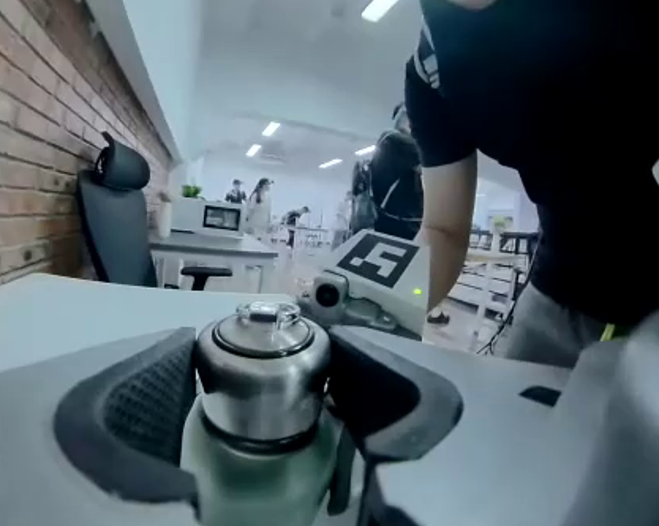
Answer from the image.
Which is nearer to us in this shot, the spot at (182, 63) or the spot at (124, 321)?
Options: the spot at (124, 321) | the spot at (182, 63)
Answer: the spot at (124, 321)
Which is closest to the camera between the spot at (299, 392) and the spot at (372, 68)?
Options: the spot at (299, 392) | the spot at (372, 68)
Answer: the spot at (299, 392)
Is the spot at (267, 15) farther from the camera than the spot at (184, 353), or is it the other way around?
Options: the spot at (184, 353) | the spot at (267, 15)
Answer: the spot at (267, 15)
